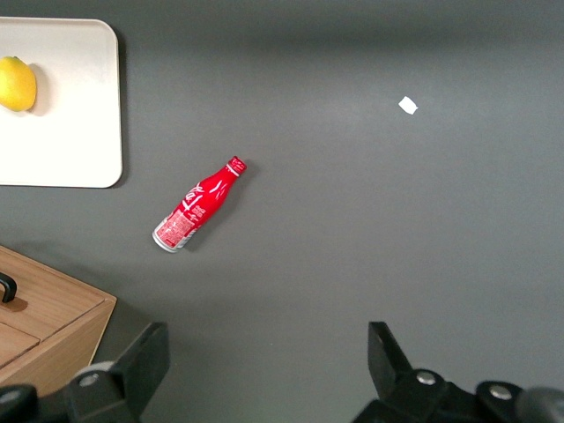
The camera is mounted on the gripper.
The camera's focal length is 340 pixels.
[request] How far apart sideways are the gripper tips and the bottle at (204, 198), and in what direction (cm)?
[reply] Just about 11.7 cm to the left.
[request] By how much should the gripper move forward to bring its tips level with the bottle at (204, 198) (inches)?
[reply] 14.7 in in the pointing direction.
